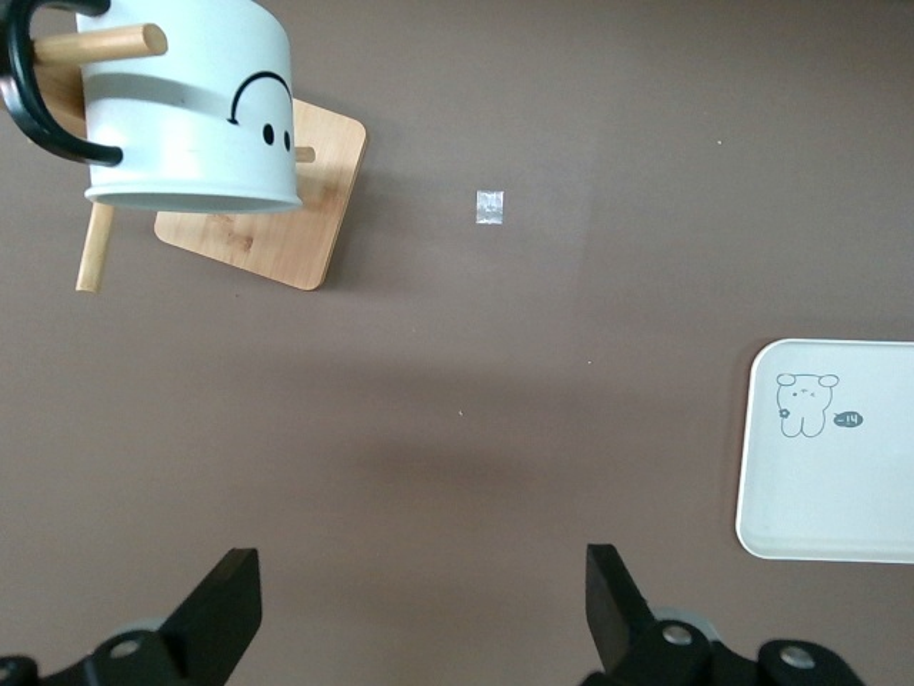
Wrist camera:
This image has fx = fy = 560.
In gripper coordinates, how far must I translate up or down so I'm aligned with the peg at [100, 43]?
It's 16.2 cm up.
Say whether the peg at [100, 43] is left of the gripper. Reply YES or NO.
YES
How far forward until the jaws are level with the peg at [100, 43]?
3.3 cm from the fingertips.
